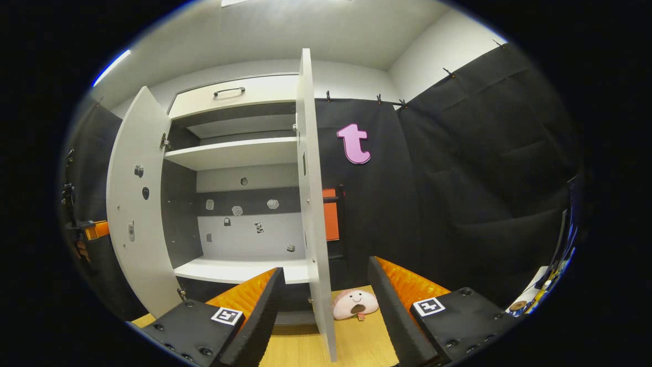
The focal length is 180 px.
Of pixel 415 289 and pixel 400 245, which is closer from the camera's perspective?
pixel 415 289

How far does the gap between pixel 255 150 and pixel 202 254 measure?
1.854 feet

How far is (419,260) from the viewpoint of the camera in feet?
2.729

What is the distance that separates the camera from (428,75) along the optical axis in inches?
42.61

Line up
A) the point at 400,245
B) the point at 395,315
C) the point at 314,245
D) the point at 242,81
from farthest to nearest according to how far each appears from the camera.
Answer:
the point at 400,245, the point at 242,81, the point at 314,245, the point at 395,315

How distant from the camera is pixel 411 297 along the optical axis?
0.248 ft

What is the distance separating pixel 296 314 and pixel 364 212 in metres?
0.610

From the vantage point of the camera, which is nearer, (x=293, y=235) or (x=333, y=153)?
(x=293, y=235)

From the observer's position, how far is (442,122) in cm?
69.9

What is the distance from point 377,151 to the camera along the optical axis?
2.937ft

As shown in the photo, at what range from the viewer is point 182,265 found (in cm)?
40.3

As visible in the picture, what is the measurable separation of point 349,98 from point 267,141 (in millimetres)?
740

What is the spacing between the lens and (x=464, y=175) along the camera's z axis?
62.2 cm

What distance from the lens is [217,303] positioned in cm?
6.8

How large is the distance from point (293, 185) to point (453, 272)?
91.0 cm

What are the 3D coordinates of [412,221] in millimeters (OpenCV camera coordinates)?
(463, 226, 853)

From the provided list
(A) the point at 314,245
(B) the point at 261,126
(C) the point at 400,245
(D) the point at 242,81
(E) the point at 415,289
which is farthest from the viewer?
(C) the point at 400,245

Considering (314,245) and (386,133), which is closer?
(314,245)

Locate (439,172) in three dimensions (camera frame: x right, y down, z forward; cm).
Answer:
(56.2, -6.9, 75.5)

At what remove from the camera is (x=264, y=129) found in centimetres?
65.8

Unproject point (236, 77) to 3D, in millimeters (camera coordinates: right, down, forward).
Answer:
(-301, -418, 452)

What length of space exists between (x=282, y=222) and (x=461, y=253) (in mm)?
840

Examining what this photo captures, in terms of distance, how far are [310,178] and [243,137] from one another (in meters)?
0.601
